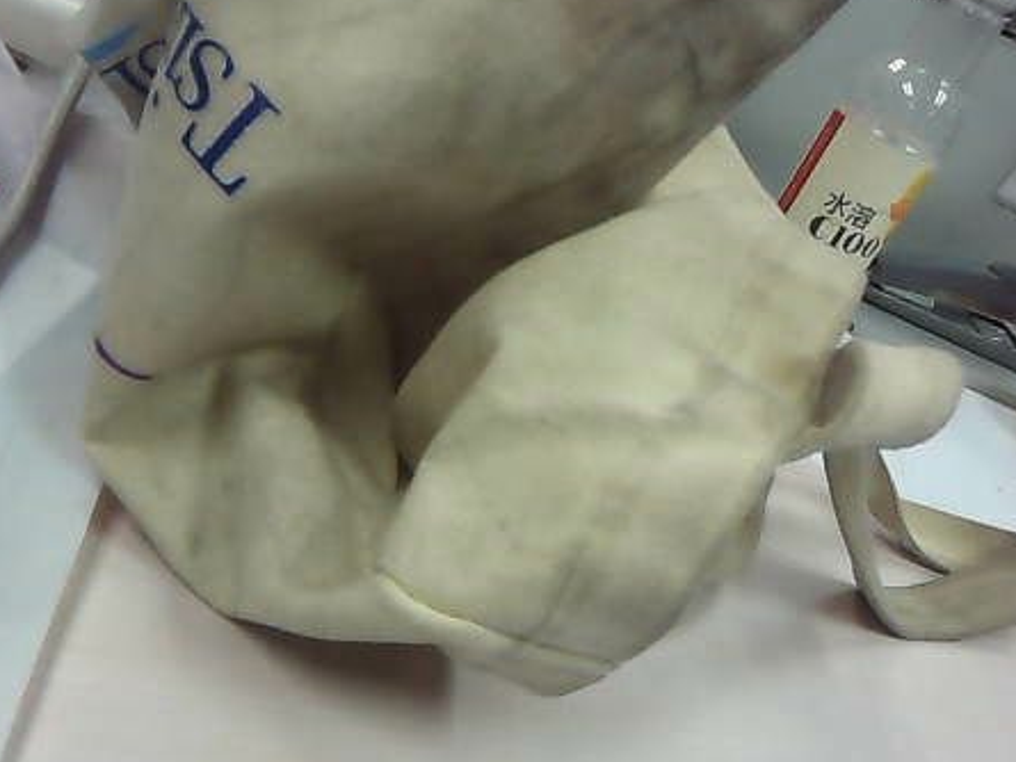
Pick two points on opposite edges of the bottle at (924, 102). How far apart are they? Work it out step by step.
True span ~ 5.5 cm
Edges: (870, 69), (957, 123)
Span in the image = sqrt((957 - 870)**2 + (123 - 69)**2) = 102 px
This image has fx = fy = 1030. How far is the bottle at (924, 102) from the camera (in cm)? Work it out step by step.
Distance = focal length * true span / span in the image = 1030 * 5.5 / 102 = 55.5 cm
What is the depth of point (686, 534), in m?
0.219
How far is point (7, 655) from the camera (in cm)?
23.0
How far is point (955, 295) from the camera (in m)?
0.691
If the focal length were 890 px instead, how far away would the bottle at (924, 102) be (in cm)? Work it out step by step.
Distance = focal length * true span / span in the image = 890 * 5.5 / 102 = 48.0 cm
